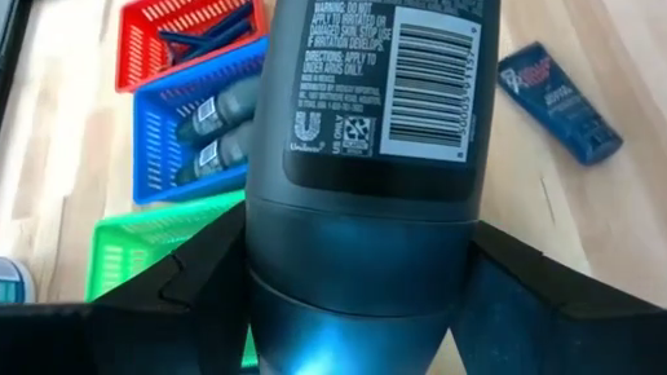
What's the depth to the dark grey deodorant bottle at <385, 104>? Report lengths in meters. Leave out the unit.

0.071

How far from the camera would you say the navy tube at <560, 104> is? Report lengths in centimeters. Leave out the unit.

29.3

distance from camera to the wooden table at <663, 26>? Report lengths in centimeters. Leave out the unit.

31.7

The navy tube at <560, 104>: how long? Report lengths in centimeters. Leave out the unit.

10.0

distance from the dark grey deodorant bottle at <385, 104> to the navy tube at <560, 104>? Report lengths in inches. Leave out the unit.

11.0

